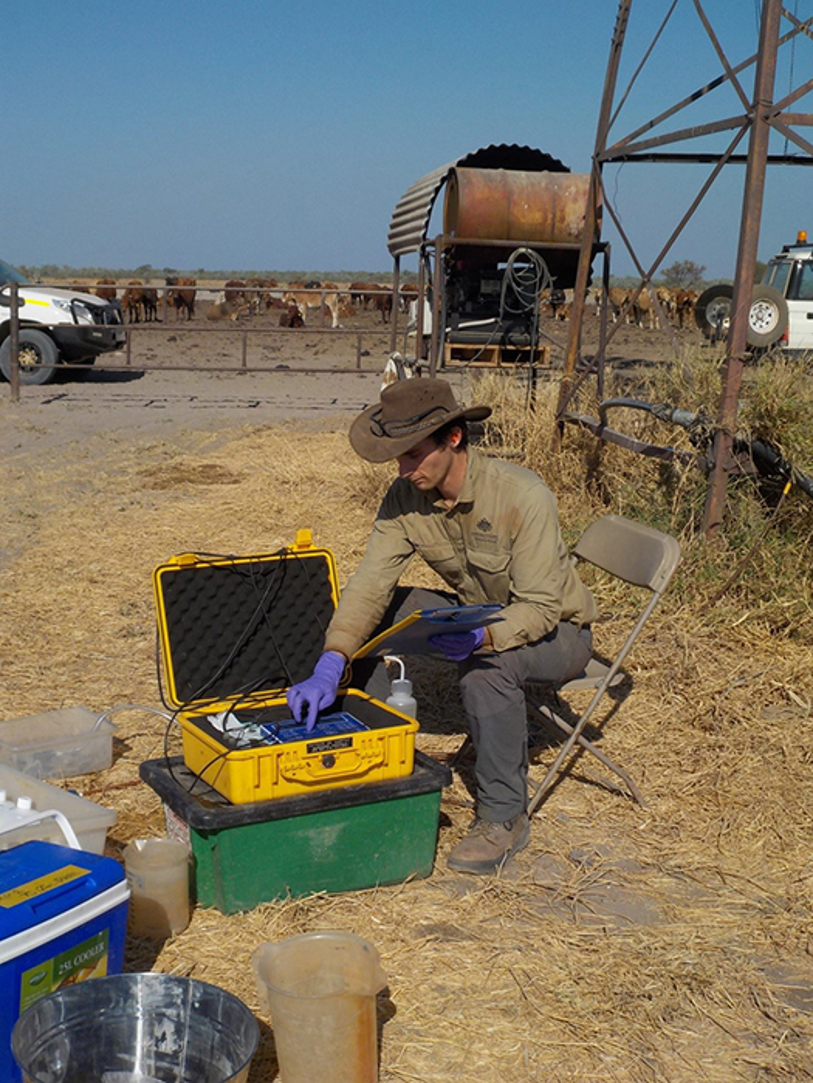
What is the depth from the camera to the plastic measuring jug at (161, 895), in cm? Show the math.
Opposite edges: (155, 838), (163, 940)
Physical size across the line of sight ~ 28.1 cm
Size in pixels = sqrt((163 - 155)**2 + (940 - 838)**2) = 102 px
Focal length ~ 1200 px
Depth = focal length * physical size / size in pixels = 1200 * 28.1 / 102 = 330.6 cm
